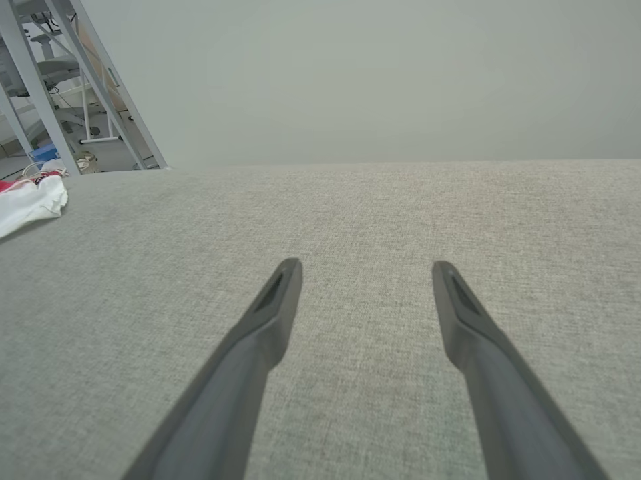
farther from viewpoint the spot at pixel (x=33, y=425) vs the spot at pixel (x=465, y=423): The spot at pixel (x=33, y=425)
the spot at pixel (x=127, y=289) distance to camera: 210 millimetres
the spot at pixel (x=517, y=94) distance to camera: 394 millimetres
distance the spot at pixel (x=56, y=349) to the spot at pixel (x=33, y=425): 43 millimetres
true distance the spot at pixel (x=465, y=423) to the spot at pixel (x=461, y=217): 124 millimetres
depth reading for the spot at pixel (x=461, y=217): 195 millimetres
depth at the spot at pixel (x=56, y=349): 183 millimetres
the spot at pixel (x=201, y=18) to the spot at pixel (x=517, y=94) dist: 473 millimetres
